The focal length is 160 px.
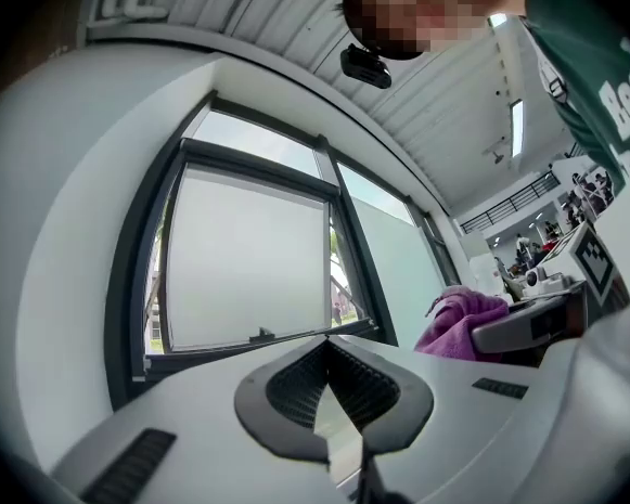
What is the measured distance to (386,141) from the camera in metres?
1.462

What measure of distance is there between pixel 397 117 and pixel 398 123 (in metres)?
0.075

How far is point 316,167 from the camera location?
3.890 feet

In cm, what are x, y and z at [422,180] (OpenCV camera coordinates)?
(161.1, -110.2, 209.5)

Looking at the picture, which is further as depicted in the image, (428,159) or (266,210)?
(428,159)

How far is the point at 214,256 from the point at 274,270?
0.902 ft

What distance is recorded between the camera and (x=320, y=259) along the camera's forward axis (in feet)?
3.032

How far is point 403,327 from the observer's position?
3.092ft

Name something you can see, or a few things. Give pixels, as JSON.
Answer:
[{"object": "cloth", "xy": [462, 319]}]

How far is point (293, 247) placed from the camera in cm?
84.4

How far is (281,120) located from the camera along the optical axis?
1085 mm

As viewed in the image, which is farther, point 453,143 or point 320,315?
point 453,143

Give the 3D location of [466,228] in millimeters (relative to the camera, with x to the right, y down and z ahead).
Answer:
(3612, -601, 3021)

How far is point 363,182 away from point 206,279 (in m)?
1.578

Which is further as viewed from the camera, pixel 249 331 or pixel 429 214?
pixel 429 214

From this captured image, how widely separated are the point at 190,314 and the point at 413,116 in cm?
248.5

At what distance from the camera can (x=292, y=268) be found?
81.6 cm

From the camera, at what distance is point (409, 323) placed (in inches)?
39.31
